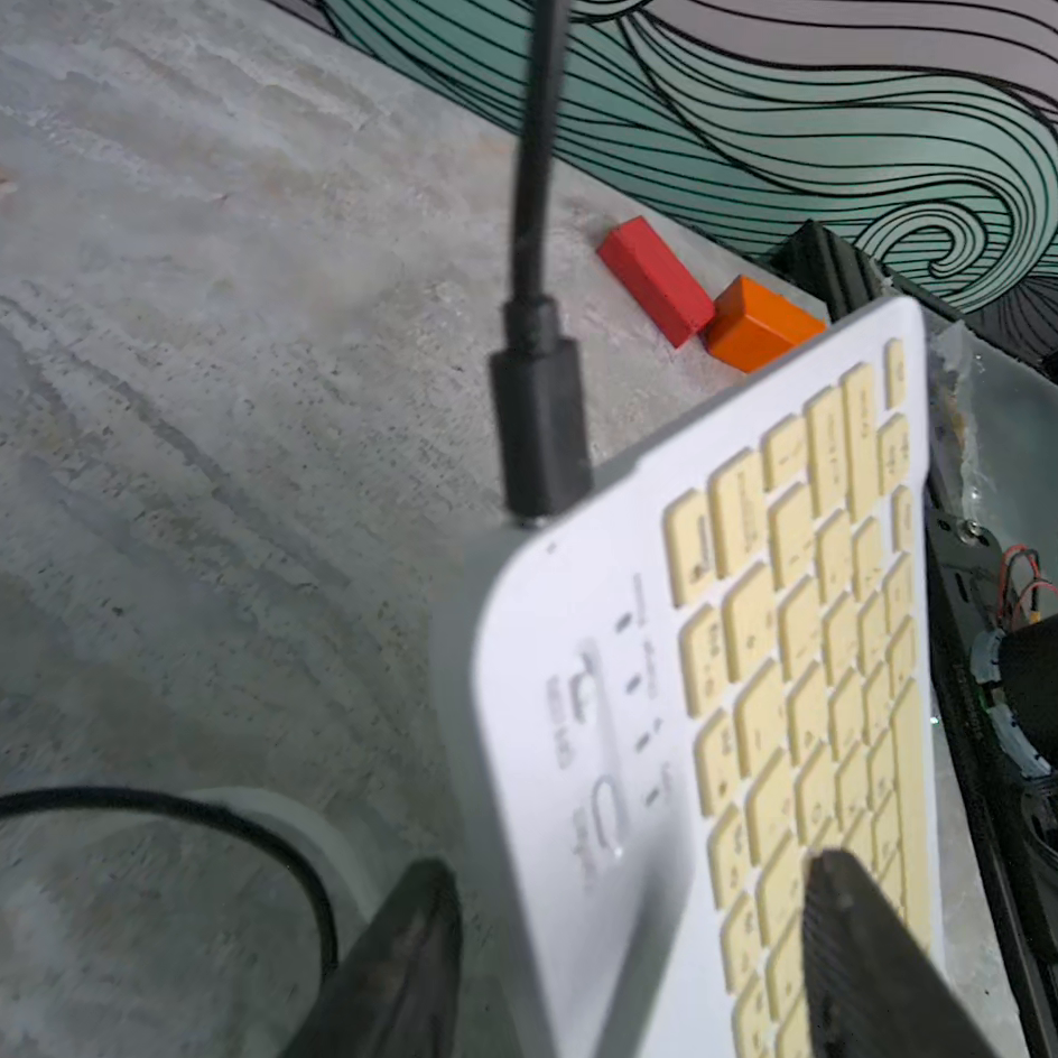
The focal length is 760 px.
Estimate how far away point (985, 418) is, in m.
0.52
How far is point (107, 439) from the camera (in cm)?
20.2
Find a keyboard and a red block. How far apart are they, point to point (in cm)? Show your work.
Keyboard: pixel (684, 642), depth ~ 9.3 cm
Red block: pixel (669, 293), depth ~ 35.9 cm
Gap across the image ~ 9.7 cm
Depth gap = 35.9 - 9.3 = 26.6 cm
Straight-line distance = sqrt(gap across the image**2 + depth gap**2) = sqrt(9.7**2 + 26.6**2) = 28.3 cm
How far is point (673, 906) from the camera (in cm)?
9.4
